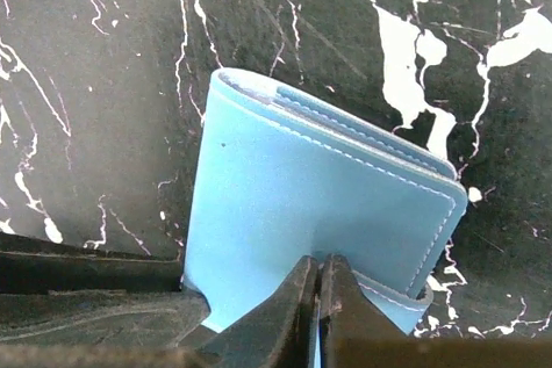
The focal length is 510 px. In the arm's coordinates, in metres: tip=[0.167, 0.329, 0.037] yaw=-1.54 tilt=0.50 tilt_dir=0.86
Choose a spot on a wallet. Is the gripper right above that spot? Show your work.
Wallet: pixel (315, 187)
Where the gripper would land: (347, 226)
Gap right in the image ≈ -0.002 m
Gap up in the image ≈ 0.025 m
Image right, in the arm's axes = (cos(yaw), sin(yaw)) = (cos(-1.54), sin(-1.54)) = (0.031, -1.000)
Image up, in the arm's axes = (-sin(yaw), cos(yaw)) = (1.000, 0.031)
Move = gap right * image right + gap up * image up = -0.002 * (0.031, -1.000) + 0.025 * (1.000, 0.031) = (0.025, 0.003) m
New position = tip + move = (0.167, 0.329) + (0.025, 0.003) = (0.192, 0.332) m
Distance to move = sqrt(0.025^2 + 0.003^2) = 0.025 m
Lined up (within 0.02 m)? 0.025 >= 0.02, so no
